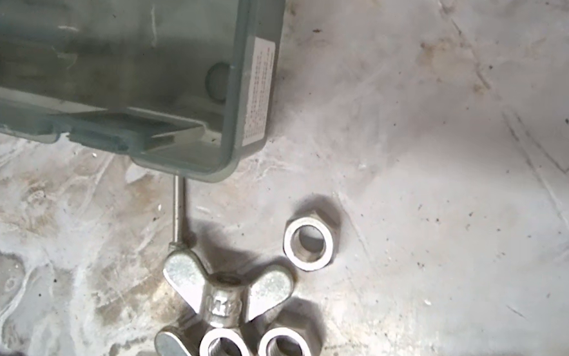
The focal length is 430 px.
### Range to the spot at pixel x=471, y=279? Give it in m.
0.170

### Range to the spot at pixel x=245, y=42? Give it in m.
0.129

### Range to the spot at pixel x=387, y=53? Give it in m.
0.165

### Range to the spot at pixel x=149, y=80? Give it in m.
0.198

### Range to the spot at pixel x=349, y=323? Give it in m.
0.189

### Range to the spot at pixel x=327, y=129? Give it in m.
0.178

